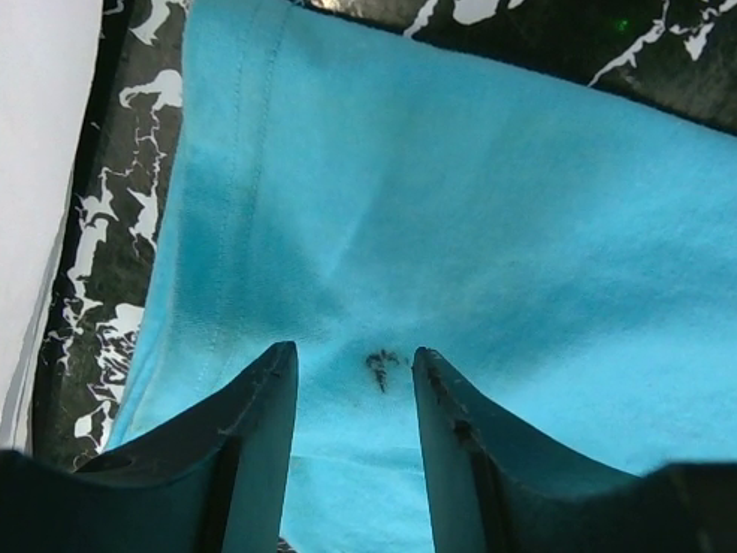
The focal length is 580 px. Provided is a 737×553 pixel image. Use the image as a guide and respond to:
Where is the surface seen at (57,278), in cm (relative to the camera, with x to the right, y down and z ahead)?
(-10.1, 0.1, 18.7)

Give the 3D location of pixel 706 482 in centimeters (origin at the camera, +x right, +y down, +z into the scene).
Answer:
(2.0, 1.2, 3.4)

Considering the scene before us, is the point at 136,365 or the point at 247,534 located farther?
the point at 136,365

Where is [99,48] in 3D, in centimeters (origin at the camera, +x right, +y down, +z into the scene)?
(-6.7, -5.7, 14.5)

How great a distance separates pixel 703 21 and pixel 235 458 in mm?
122

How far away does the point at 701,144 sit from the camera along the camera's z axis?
12.7cm

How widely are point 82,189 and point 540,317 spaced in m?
0.133

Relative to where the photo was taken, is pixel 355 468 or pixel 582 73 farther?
pixel 355 468

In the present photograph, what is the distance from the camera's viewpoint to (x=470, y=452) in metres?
0.083

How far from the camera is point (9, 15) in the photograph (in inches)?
5.36

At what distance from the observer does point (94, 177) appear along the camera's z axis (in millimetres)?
164

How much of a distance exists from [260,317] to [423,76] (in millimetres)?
79

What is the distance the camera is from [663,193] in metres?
0.132

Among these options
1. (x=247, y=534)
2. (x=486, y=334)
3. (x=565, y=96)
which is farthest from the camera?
(x=486, y=334)

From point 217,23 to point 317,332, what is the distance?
84 millimetres

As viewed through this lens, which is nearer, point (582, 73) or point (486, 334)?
point (582, 73)

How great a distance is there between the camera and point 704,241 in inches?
5.36

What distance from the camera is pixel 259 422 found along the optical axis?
93mm

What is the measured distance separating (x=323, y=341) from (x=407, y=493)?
71 millimetres

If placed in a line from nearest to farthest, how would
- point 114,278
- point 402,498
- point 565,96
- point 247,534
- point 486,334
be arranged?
point 247,534 → point 565,96 → point 486,334 → point 114,278 → point 402,498

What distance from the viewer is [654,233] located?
13.8 cm

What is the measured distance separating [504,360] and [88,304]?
0.134 m

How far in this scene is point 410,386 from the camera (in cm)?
17.0
